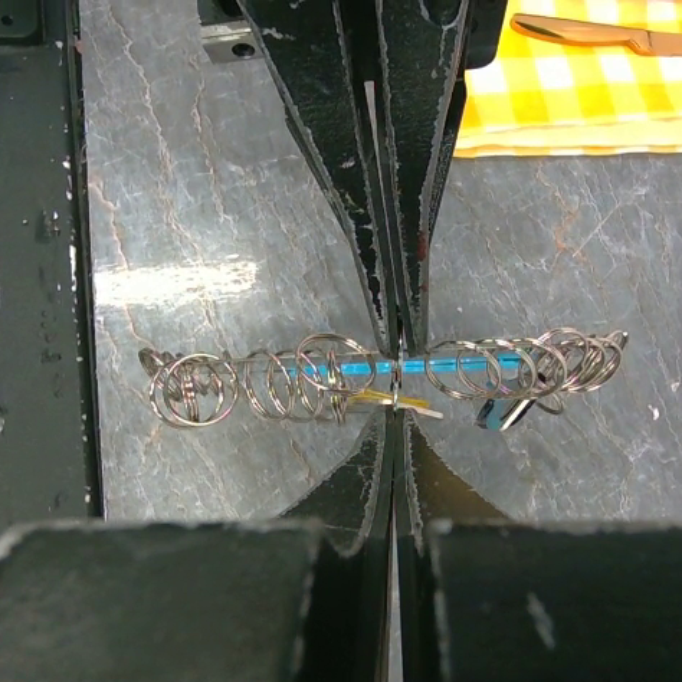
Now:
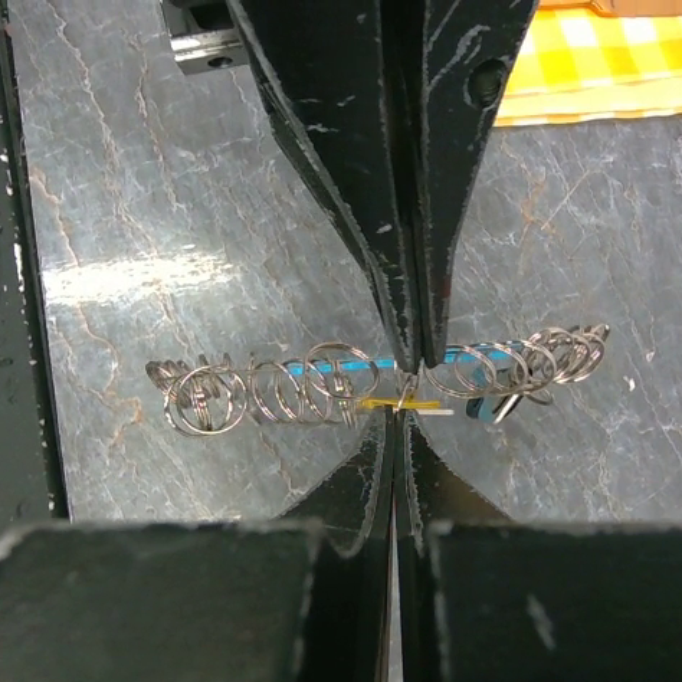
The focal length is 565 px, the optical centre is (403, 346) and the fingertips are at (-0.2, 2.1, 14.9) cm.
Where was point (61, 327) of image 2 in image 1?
[108, 327]
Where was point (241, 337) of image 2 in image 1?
[277, 345]
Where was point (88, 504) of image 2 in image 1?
[122, 499]
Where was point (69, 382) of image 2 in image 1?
[112, 379]
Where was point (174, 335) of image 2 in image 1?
[214, 341]
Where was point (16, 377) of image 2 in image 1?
[63, 373]
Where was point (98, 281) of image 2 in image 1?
[146, 285]
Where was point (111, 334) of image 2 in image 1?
[154, 336]
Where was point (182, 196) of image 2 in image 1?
[229, 208]
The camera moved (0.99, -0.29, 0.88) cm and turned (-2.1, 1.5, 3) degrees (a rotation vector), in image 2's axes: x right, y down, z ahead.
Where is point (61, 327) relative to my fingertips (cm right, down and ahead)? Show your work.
Match in image 1: (108, 327)
Lens distortion: small, but there's too little parallax to triangulate reliably
Depth ~ 30.4 cm
Right of the camera ~ -18.6 cm
Down from the camera ~ -1.1 cm
From the fingertips = (right, down, depth) - fingertips = (-18.6, -1.1, 30.4) - (-0.2, 2.1, 14.9) = (-18.4, -3.2, 15.5) cm
Is that point where the fingertips would close? no
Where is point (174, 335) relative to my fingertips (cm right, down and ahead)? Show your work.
Match in image 1: (214, 341)
Lens distortion: small
Corrected for the turn = (214, 341) rotated by (2.1, -1.5, -3) degrees = (197, 331)
Shift in x = 197 - 174 = 23 px
Pixels from centre = 197 - 403 = -206 px
Depth = (focal length * move right - pixels from centre * move ahead) / shift = (565 * 0.99 - (-206) * 0.88) / 23 = (559.35 - (-181.28)) / 23 = 740.63 / 23 = 32.2 cm
Right of the camera = (x - centre x) * depth / focal length = (174 - 403) * 32.2 / 565 = -13.1 cm
Down from the camera = (y - centre y) * depth / focal length = (335 - 346) * 32.2 / 565 = -0.6 cm
From the fingertips = (right, down, depth) - fingertips = (-13.1, -0.6, 32.2) - (-0.2, 2.1, 14.9) = (-12.9, -2.7, 17.3) cm
Is that point where the fingertips would close? no
